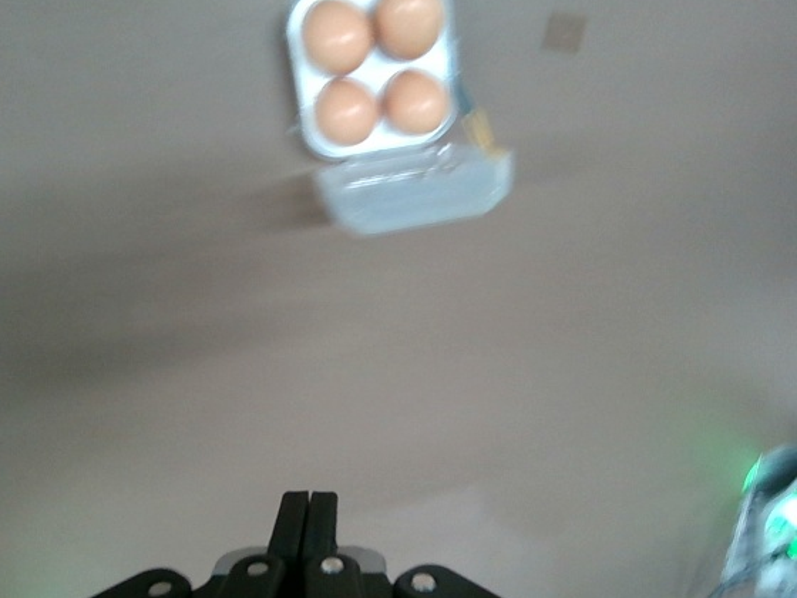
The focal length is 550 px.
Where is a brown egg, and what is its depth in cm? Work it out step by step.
Pixel: (409, 10)
Opposite edges: (375, 17), (444, 17)
Apparent span = 444 − 375 = 69 px
Actual span ≈ 4.1 cm
Distance from the camera = focal length × actual span ÷ apparent span = 550 × 4.1 ÷ 69 = 32.7 cm
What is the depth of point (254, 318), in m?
0.441
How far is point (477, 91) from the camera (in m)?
0.397
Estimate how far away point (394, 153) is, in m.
0.365
